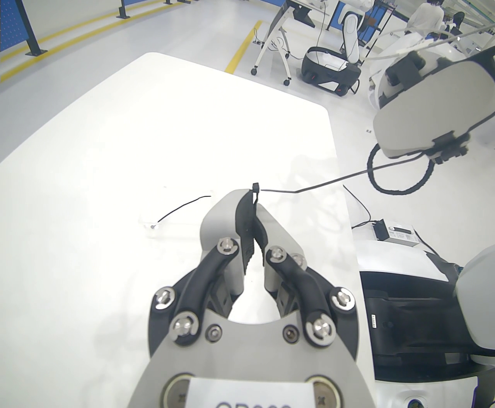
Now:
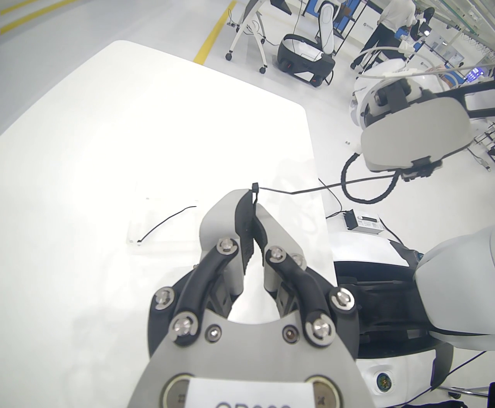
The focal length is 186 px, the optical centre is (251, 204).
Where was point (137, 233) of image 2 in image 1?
[152, 217]
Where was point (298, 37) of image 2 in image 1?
[322, 49]
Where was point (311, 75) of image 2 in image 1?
[335, 84]
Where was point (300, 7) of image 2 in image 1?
[323, 21]
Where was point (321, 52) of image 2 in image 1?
[346, 62]
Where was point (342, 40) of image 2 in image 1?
[368, 50]
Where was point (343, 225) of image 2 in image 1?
[372, 236]
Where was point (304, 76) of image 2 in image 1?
[329, 86]
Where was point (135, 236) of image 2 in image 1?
[149, 221]
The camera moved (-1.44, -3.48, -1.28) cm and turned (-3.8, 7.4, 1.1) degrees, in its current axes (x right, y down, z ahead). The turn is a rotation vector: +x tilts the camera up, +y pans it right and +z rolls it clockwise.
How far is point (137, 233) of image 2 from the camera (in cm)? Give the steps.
In image 1: (152, 217)
Lens distortion: small
Without the rotation = (152, 217) rotated by (3.8, -7.4, -1.1) degrees = (119, 207)
Disparity in y = 207 - 233 = -26 px
Pixels from centre = 207 - 204 = 3 px
Depth = (focal length * move down - pixels from centre * move ahead) / disparity = (186 * (-3.48) - 3 * (-1.28)) / (-26) = (-647.28 - (-3.84)) / (-26) = -643.44 / (-26) = 24.7 cm
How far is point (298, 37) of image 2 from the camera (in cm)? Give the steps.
In image 1: (322, 49)
Lens distortion: too large to triangulate
Depth by eye: about 205.4 cm
